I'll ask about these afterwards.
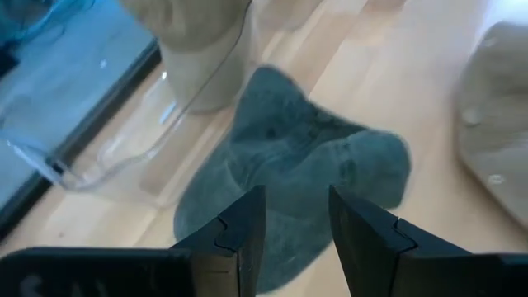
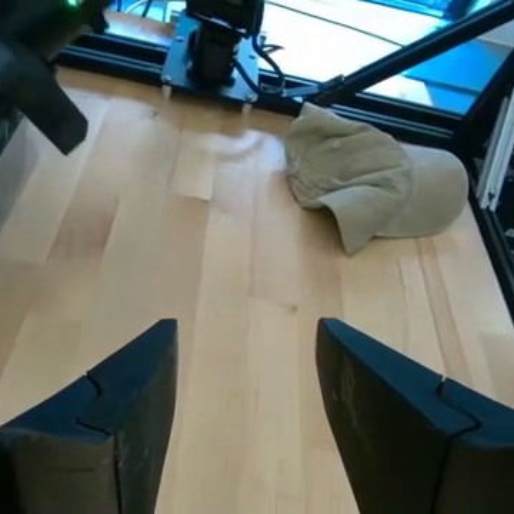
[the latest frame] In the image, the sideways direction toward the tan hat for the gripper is right.
